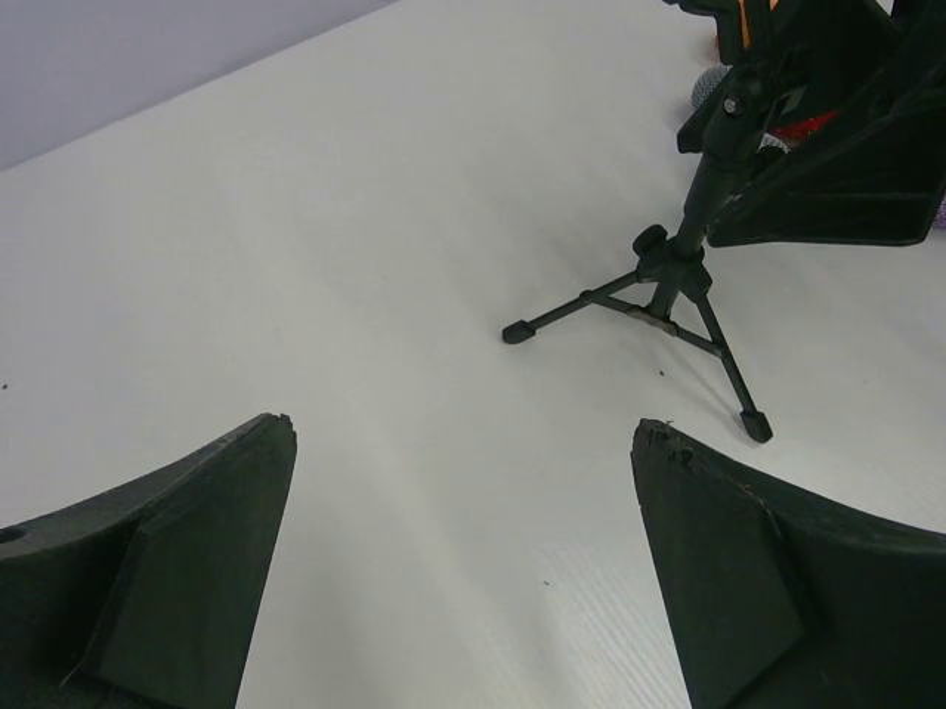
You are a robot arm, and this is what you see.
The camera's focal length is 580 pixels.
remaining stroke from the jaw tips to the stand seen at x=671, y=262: 6.7 inches
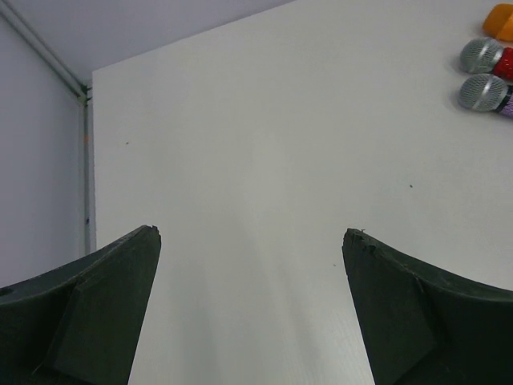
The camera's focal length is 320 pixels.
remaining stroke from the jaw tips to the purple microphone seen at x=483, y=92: 11.7 inches
